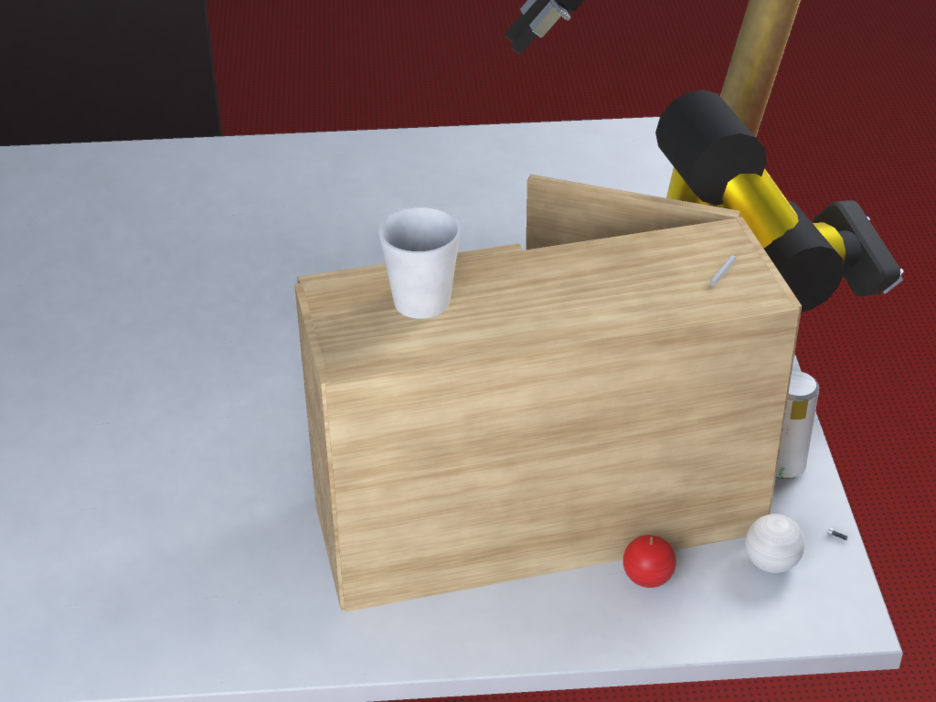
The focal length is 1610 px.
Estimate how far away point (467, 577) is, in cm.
181.4
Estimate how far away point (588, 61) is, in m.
4.649
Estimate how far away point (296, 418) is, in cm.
205.6
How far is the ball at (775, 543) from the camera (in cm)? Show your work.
Real span ≈ 6.5 cm
Edge pixels: (754, 522), (796, 564)
Apparent span = √((796 − 754)² + (564 − 522)²) = 59 px
Distance = focal length × real span ÷ apparent span = 1610 × 6.5 ÷ 59 = 177.4 cm
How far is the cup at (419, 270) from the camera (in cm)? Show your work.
Real span ≈ 11.6 cm
Edge pixels: (419, 207), (419, 318)
Apparent span = 318 − 207 = 111 px
Distance = focal length × real span ÷ apparent span = 1610 × 11.6 ÷ 111 = 168.3 cm
